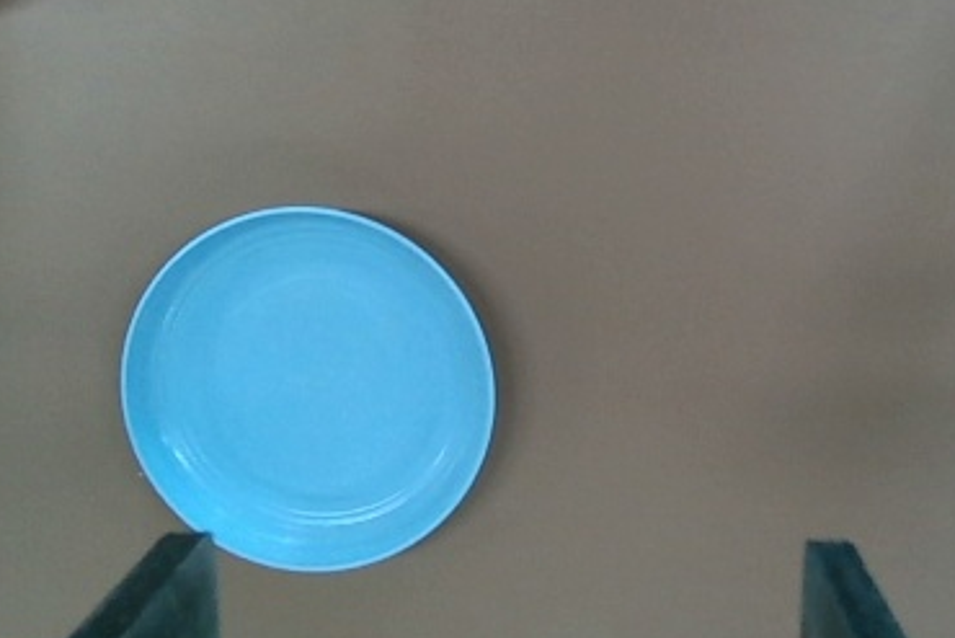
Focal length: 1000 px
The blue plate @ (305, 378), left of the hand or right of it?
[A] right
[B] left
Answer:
B
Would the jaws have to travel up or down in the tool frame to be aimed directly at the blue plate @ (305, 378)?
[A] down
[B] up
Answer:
A
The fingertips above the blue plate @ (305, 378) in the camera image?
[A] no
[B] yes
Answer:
A
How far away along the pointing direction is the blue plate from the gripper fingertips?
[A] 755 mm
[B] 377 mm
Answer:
B
